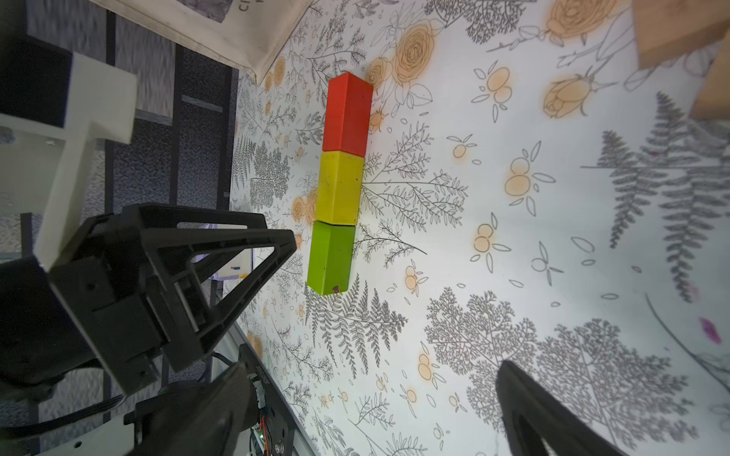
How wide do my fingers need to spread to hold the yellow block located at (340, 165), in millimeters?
Roughly 39 mm.
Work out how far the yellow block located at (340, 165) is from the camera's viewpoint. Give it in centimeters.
Its depth is about 22.1 cm.
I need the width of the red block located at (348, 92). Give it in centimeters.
Roughly 3.9 cm.
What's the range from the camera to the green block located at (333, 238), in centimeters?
I'd say 23.0 cm.
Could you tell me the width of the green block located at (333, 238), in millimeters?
About 39 mm across.
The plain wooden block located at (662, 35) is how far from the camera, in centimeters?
About 9.6 cm from the camera.
